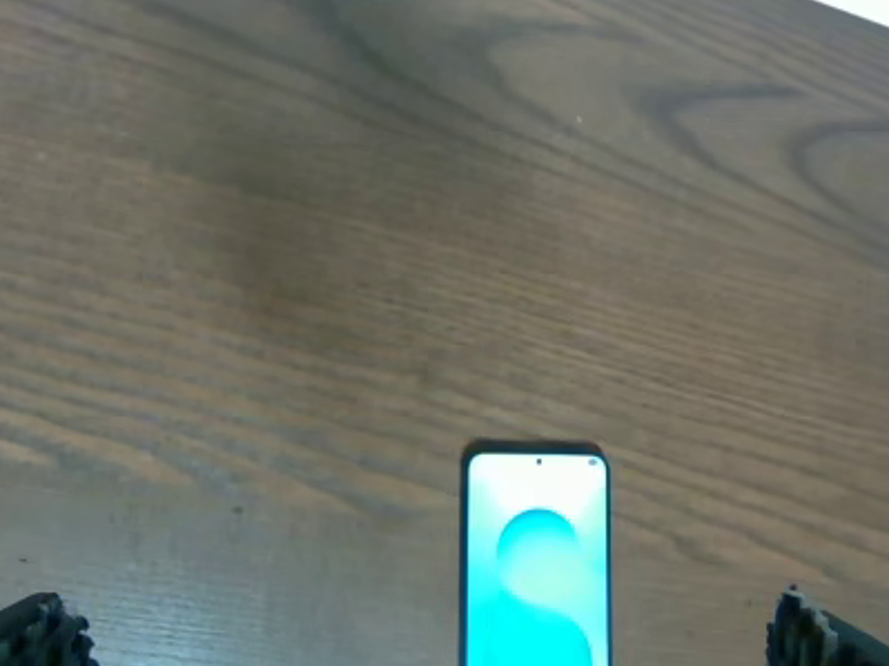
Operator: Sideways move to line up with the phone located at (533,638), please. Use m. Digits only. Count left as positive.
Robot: -0.048
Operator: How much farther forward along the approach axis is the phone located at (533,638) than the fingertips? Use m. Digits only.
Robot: 0.187
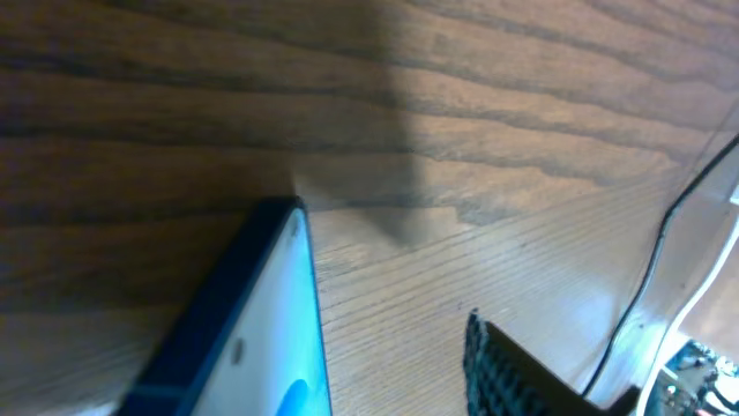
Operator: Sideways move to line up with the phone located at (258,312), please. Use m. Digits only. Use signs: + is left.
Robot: 0.019
